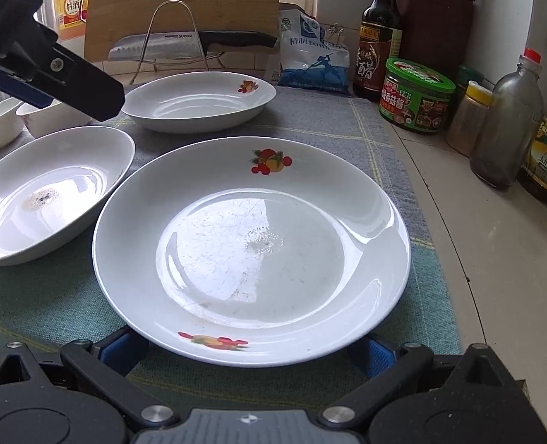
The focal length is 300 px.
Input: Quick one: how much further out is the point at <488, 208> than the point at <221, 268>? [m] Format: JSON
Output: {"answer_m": 0.088}
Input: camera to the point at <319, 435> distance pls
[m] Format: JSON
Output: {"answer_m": 0.047}
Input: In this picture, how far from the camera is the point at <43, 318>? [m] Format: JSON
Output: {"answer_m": 0.138}
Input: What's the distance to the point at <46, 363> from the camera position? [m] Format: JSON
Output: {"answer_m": 0.066}
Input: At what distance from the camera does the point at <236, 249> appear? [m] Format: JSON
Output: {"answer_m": 0.187}
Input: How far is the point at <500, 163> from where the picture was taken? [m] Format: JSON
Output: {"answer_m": 0.277}
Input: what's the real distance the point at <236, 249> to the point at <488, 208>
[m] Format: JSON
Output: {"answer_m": 0.260}
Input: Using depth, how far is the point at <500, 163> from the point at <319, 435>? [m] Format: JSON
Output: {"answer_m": 0.358}
